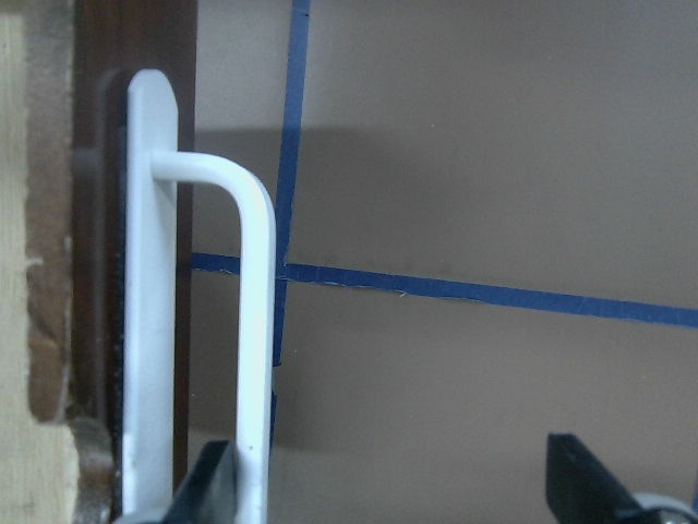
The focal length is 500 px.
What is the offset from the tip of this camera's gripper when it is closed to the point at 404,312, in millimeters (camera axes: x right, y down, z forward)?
(16, -30, 118)

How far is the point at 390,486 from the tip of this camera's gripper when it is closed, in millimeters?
141

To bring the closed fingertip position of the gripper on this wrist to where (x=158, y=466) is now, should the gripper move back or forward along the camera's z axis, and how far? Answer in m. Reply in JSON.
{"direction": "back", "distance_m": 0.023}

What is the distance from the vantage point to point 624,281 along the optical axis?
26.5cm

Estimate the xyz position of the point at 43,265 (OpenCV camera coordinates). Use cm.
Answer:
(-7.3, 0.2, 11.7)

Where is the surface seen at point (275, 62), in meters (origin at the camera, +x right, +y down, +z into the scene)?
(-0.044, -0.108, 0.277)

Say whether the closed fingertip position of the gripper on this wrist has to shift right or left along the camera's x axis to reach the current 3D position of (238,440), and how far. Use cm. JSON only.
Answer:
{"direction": "left", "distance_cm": 4.2}

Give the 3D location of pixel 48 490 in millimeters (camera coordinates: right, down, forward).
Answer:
(-80, 61, 131)

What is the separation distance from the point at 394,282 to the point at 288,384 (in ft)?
0.28

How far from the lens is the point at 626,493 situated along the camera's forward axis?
0.11 metres

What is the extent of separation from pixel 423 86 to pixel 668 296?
0.17m

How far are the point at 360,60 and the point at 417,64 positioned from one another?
31 mm

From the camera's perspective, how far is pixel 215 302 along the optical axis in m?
0.29

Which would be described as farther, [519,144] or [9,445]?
[519,144]

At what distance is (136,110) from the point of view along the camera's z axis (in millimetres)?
129

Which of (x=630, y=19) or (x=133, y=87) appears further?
(x=630, y=19)

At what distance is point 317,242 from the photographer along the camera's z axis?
280mm

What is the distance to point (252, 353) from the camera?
133 mm

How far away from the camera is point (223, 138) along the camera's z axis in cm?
28.2

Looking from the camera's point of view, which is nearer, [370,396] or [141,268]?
[141,268]

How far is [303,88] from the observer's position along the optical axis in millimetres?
276

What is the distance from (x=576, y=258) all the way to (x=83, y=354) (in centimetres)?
23.4

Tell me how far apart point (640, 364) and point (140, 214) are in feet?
0.84

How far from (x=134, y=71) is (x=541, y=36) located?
21.3 cm

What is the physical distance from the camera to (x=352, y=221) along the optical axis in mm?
277
